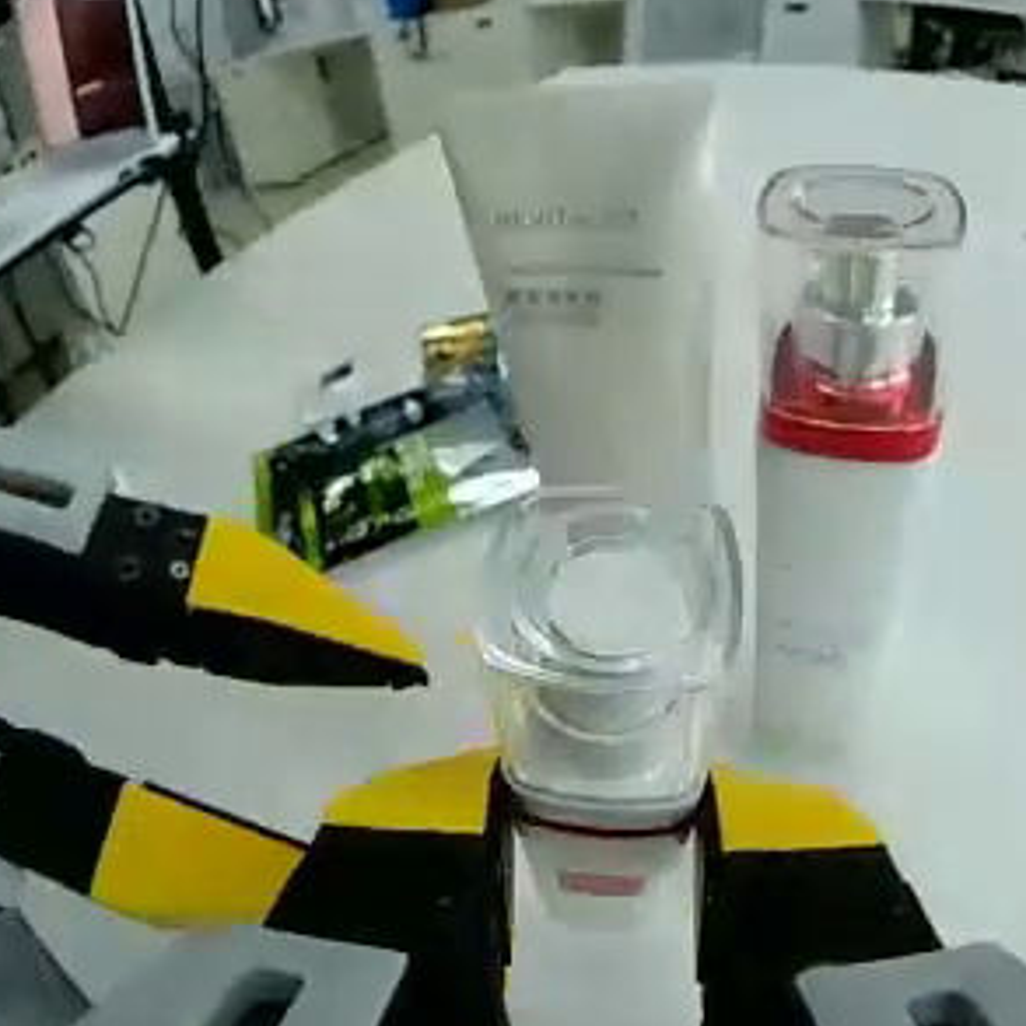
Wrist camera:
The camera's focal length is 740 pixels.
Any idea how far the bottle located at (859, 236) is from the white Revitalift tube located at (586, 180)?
approx. 5.3 cm
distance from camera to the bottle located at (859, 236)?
approx. 12.2 cm
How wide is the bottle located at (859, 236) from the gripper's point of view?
approx. 3.5 cm
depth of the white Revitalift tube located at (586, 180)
approx. 13.9 cm
